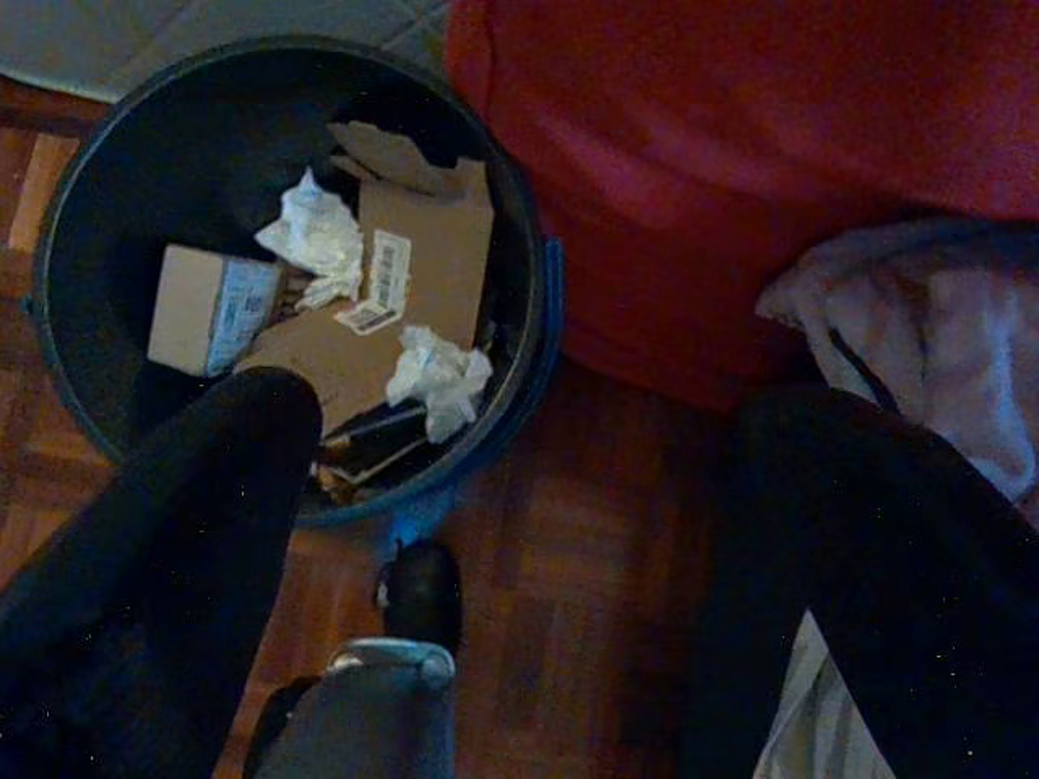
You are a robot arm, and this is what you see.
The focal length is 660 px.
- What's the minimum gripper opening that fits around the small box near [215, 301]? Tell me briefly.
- Around 8.0 cm, I'd say.
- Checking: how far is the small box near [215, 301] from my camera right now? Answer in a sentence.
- The camera is 45.4 cm from the small box near [215, 301].
